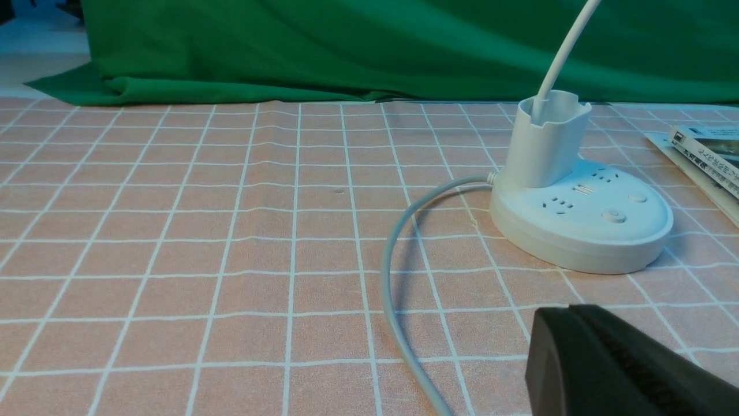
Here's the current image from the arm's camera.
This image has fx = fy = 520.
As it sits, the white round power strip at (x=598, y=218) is 3.3 cm tall.
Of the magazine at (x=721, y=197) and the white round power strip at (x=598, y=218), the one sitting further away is the magazine.
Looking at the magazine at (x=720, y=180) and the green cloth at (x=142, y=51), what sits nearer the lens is the magazine.
